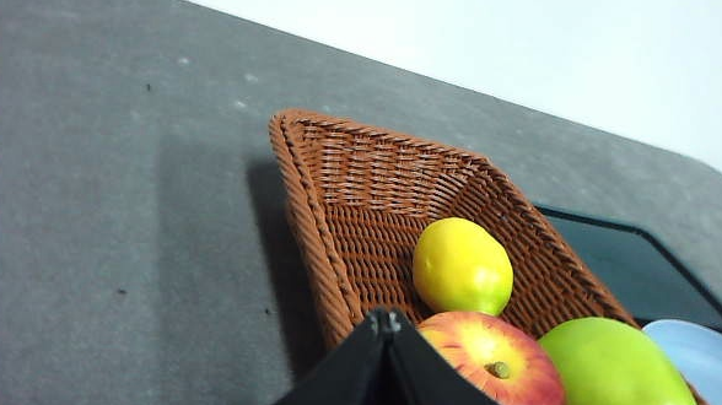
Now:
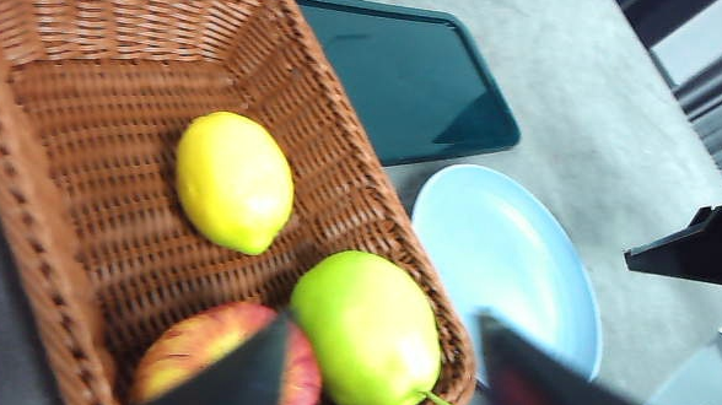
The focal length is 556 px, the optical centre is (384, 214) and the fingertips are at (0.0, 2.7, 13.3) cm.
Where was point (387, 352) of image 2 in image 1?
[636, 384]
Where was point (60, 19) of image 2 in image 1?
[337, 172]
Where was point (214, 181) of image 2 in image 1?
[447, 253]
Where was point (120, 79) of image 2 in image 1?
[370, 219]
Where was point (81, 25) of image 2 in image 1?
[348, 179]
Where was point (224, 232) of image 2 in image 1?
[455, 294]
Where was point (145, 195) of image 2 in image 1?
[386, 286]
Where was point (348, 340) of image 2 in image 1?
[591, 371]
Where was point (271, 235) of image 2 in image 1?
[496, 306]
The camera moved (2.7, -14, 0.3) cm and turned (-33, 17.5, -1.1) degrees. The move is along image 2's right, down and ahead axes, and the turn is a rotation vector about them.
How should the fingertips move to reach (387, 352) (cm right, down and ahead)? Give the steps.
Match in image 1: (636, 384)
Lens distortion: small
Corrected for the turn = (636, 384) rotated by (33, -17.5, 1.1) degrees = (447, 55)
Parallax in y = 55 − 352 = -297 px
Pixels from centre = 55 − 214 = -159 px
Depth = (focal length × move down − pixels from centre × move ahead) / parallax = (556 × (-14) − (-159) × 0.3) / (-297) = (-7784 − (-47.7)) / (-297) = -7736.3 / (-297) = 26.0 cm
Right of the camera = (x − centre x) × depth / focal length = (387 − 384) × 26.0 / 556 = 0.1 cm
Down from the camera = (y − centre y) × depth / focal length = (352 − 214) × 26.0 / 556 = 6.5 cm
Offset = (right, down, depth) − fingertips = (0.1, 6.5, 26.0) − (0.0, 2.7, 13.3) = (0.1, 3.8, 12.7) cm
If I closed now, would that point be between the fingertips? no
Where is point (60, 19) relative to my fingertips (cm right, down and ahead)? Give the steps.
Match in image 1: (337, 172)
Lens distortion: small
Corrected for the turn = (337, 172) rotated by (33, -17.5, 1.1) degrees = (116, -240)
Parallax in y = -240 − 19 = -259 px
Pixels from centre = -240 − 214 = -454 px
Depth = (focal length × move down − pixels from centre × move ahead) / parallax = (556 × (-14) − (-454) × 0.3) / (-259) = (-7784 − (-136.2)) / (-259) = -7647.8 / (-259) = 29.5 cm
Right of the camera = (x − centre x) × depth / focal length = (60 − 384) × 29.5 / 556 = -17.2 cm
Down from the camera = (y − centre y) × depth / focal length = (19 − 214) × 29.5 / 556 = -10.3 cm
Offset = (right, down, depth) − fingertips = (-17.2, -10.3, 29.5) − (0.0, 2.7, 13.3) = (-17.2, -13.0, 16.2) cm
If I closed now, would that point be between the fingertips? no
